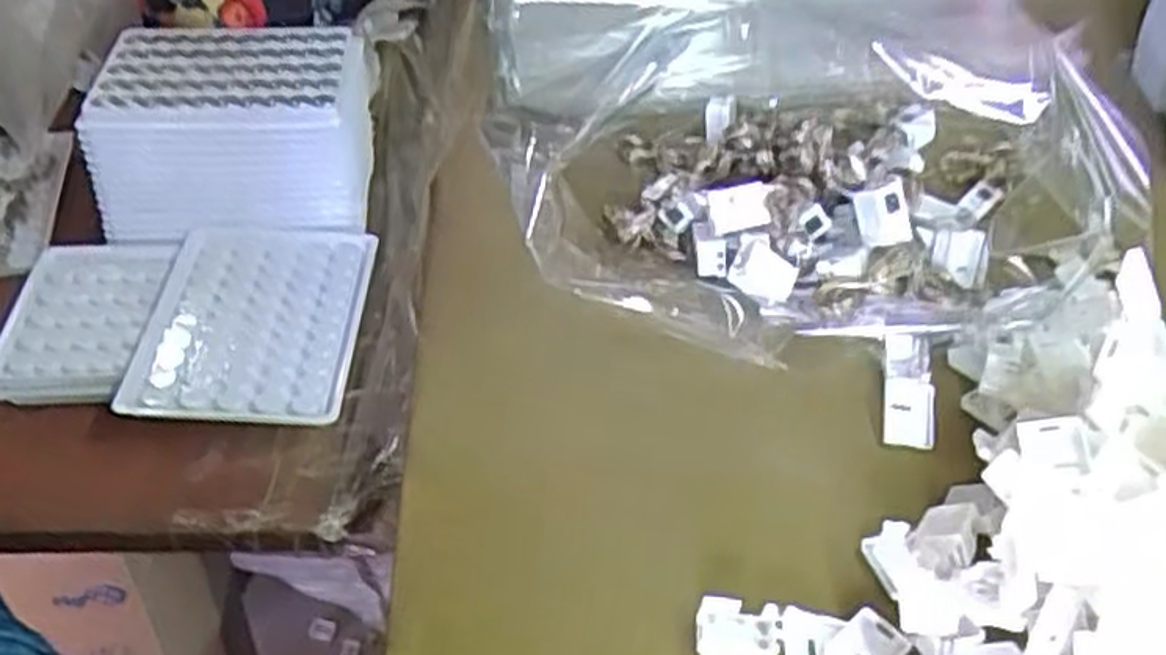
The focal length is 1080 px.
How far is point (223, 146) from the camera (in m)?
0.53
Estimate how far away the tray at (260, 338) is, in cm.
50.3
